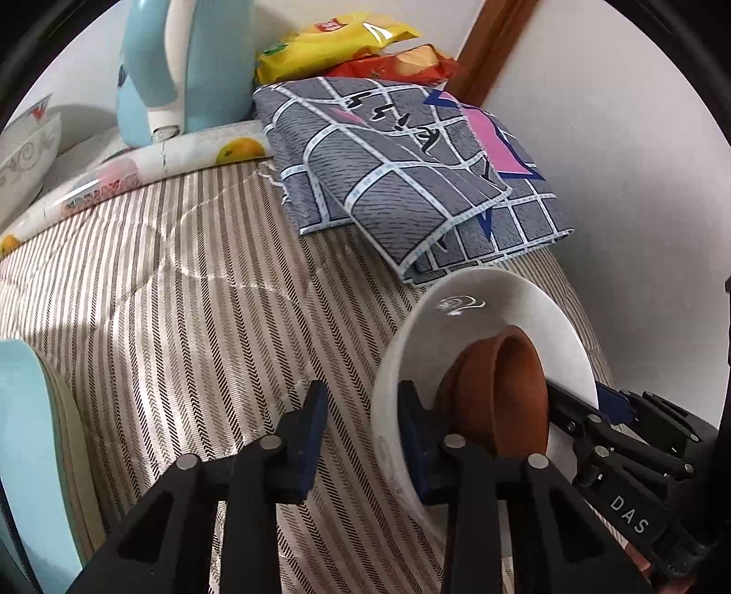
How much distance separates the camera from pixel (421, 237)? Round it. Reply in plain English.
Pixel (421, 237) is at a depth of 12 cm.
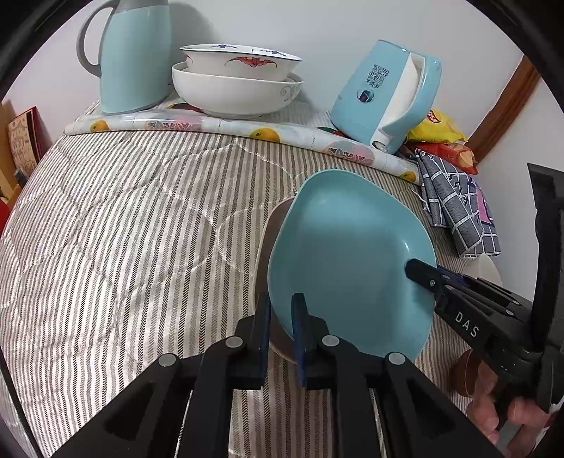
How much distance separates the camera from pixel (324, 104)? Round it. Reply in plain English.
Pixel (324, 104) is at a depth of 39 cm.
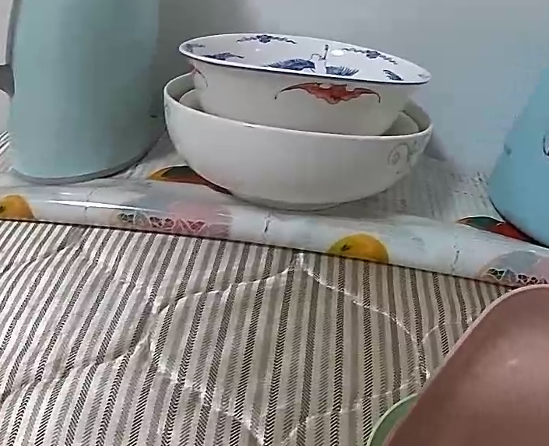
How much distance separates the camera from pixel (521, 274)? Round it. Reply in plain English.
Pixel (521, 274) is at a depth of 29 cm.
